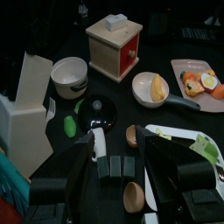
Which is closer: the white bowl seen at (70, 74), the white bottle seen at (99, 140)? white bottle
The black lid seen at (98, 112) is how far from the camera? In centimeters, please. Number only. 36.0
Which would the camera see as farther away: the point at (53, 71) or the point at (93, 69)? point at (93, 69)
